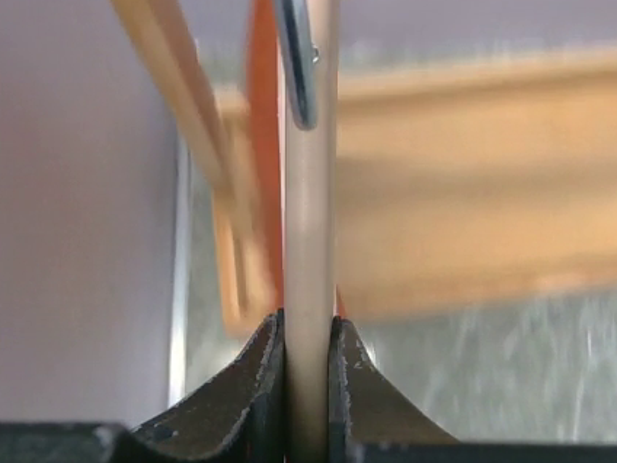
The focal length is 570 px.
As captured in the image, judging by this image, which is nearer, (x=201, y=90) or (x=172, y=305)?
(x=201, y=90)

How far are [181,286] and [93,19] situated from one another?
255 millimetres

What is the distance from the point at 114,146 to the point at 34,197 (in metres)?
0.131

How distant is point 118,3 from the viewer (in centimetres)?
25.5

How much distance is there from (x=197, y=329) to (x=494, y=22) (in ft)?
1.450

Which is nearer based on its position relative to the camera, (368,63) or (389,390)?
(389,390)

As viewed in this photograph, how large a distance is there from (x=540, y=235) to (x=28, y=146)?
45.9cm

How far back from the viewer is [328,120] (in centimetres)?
11.6

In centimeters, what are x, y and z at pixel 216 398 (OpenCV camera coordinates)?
(-1.5, 2.6, 9.0)

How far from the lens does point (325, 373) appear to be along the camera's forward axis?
0.331 ft

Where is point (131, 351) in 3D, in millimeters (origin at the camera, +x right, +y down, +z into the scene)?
(-149, 102, 483)

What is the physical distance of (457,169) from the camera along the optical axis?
587mm

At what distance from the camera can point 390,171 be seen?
58.9 centimetres

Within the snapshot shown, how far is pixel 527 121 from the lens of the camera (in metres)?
0.601

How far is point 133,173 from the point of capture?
1.647ft

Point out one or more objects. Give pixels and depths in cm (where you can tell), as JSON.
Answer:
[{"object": "wire hook", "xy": [291, 10]}, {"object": "bar", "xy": [310, 200], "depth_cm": 11.6}]

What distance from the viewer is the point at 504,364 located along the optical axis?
1.752 ft

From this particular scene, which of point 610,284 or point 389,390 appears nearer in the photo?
point 389,390
